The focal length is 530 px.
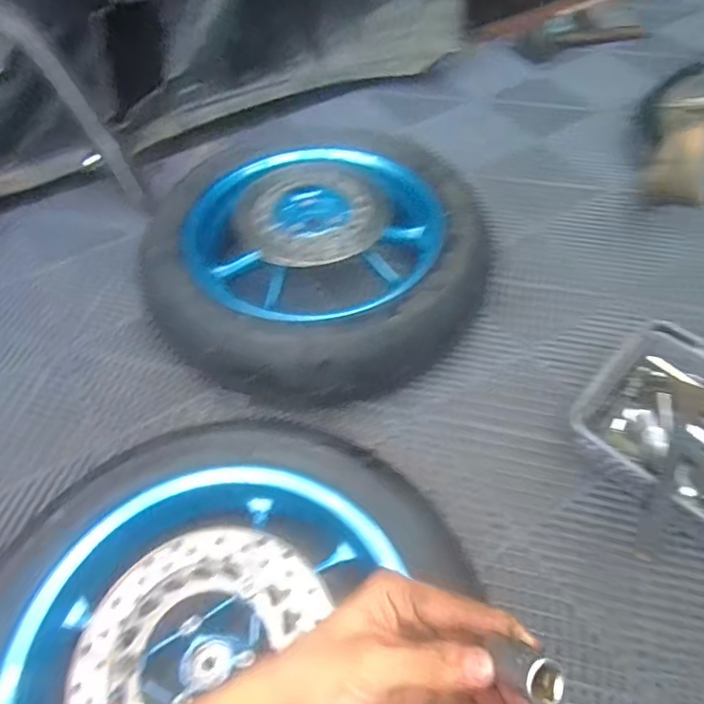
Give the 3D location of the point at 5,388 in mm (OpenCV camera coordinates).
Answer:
(-514, 54, 786)

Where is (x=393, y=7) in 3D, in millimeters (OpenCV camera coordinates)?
(88, -732, 1124)

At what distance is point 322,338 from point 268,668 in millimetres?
395

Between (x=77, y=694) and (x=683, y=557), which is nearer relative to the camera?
(x=77, y=694)

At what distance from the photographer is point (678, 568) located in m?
0.608

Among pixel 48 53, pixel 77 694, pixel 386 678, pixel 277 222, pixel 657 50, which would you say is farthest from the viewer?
pixel 657 50

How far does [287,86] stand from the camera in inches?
45.98

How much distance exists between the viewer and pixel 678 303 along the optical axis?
862 mm

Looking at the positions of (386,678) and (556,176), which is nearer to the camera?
(386,678)

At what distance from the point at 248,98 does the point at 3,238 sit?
0.562 meters

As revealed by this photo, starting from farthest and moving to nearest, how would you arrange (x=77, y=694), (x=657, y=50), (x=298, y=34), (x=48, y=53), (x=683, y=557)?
1. (x=657, y=50)
2. (x=298, y=34)
3. (x=48, y=53)
4. (x=683, y=557)
5. (x=77, y=694)

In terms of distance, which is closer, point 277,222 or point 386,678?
point 386,678

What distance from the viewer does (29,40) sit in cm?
85.3

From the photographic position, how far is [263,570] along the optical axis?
1.627 ft

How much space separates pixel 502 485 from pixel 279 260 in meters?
0.435

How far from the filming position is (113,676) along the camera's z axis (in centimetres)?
44.5

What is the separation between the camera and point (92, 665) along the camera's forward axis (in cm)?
45.0

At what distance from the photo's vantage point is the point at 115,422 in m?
0.750

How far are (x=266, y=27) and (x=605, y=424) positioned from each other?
97.6cm

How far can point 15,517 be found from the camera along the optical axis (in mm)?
668

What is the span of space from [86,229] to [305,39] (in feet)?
1.976

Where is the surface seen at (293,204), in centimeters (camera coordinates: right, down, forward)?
(-8.7, -22.1, 79.2)

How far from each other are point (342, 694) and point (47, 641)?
38.5 centimetres
